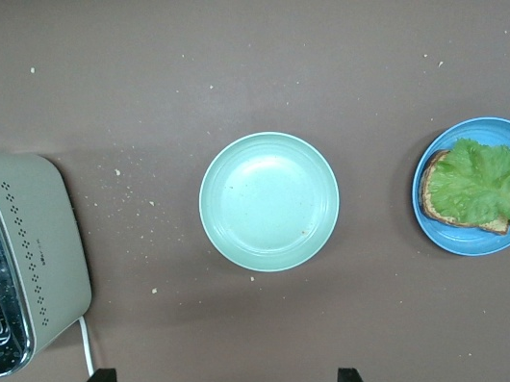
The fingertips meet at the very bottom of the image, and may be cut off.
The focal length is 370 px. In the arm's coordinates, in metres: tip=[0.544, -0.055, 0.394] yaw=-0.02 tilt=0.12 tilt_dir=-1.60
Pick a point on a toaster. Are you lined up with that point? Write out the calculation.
Toaster: at (16, 288)
Where the gripper would land: (245, 222)
Gap right in the image ≈ -0.235 m
Gap up in the image ≈ -0.034 m
Image right, in the arm's axes = (cos(yaw), sin(yaw)) = (cos(-0.02), sin(-0.02)) = (1.000, -0.020)
Image up, in the arm's axes = (-sin(yaw), cos(yaw)) = (0.020, 1.000)
Move = gap right * image right + gap up * image up = -0.235 * (1.000, -0.020) + (-0.034) * (0.020, 1.000) = (-0.236, -0.029) m
Goal = tip + move = (0.544, -0.055) + (-0.236, -0.029) = (0.308, -0.084) m
Distance to move = sqrt((-0.236)^2 + (-0.029)^2) = 0.238 m
Lined up (within 0.02 m)? 0.238 >= 0.02, so no
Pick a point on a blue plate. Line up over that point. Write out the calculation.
Blue plate: at (269, 192)
Where the gripper would land: (245, 222)
Gap right in the image ≈ 0.037 m
Gap up in the image ≈ 0.043 m
Image right, in the arm's axes = (cos(yaw), sin(yaw)) = (cos(-0.02), sin(-0.02)) = (1.000, -0.020)
Image up, in the arm's axes = (-sin(yaw), cos(yaw)) = (0.020, 1.000)
Move = gap right * image right + gap up * image up = 0.037 * (1.000, -0.020) + 0.043 * (0.020, 1.000) = (0.038, 0.042) m
Goal = tip + move = (0.544, -0.055) + (0.038, 0.042) = (0.582, -0.013) m
Distance to move = sqrt(0.038^2 + 0.042^2) = 0.057 m
Already lined up (within 0.02 m)? 0.057 >= 0.02, so no
